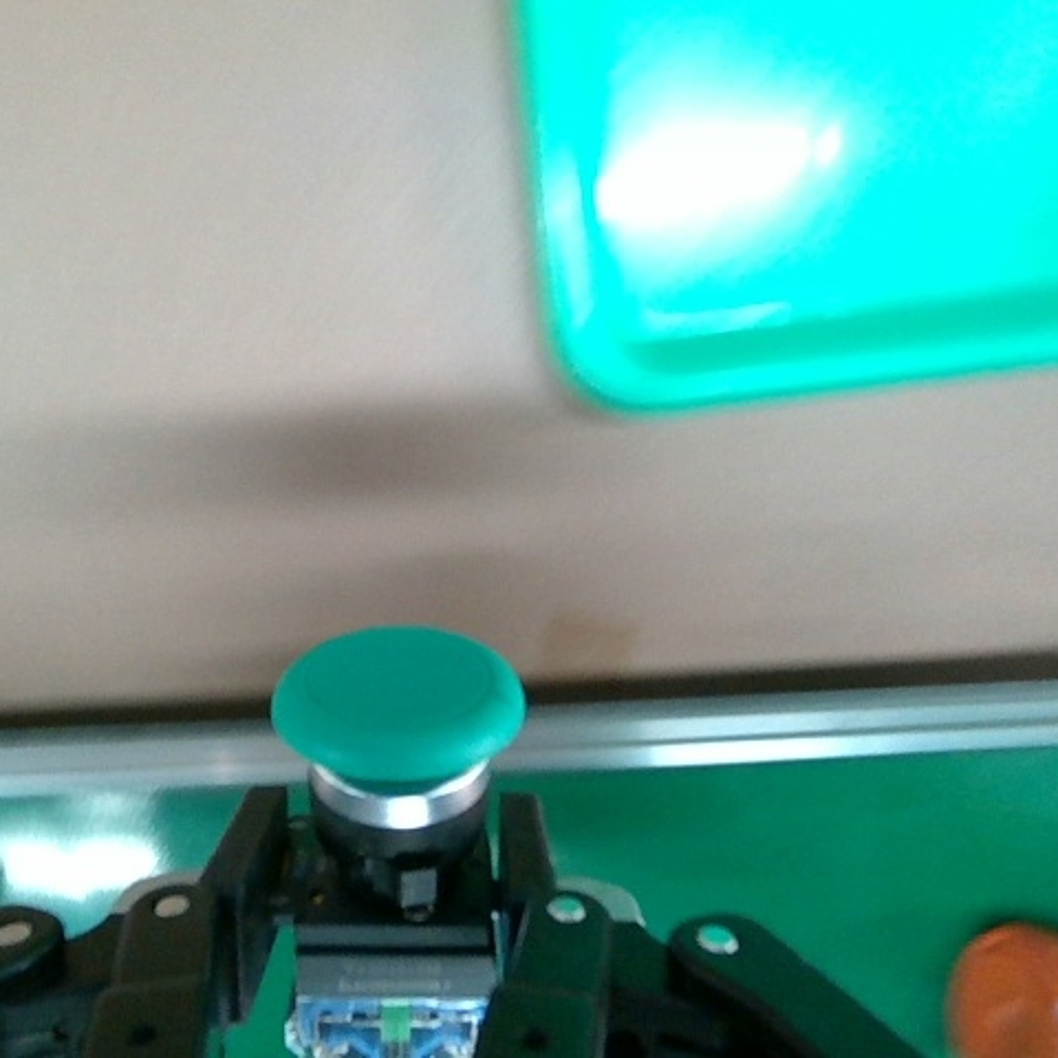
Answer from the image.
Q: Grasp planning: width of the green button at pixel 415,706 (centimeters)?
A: 4.0 cm
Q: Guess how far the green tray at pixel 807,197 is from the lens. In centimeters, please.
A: 23.7 cm
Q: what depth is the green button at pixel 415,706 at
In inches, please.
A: 5.3 in
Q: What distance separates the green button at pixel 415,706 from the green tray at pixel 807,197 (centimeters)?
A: 19.1 cm
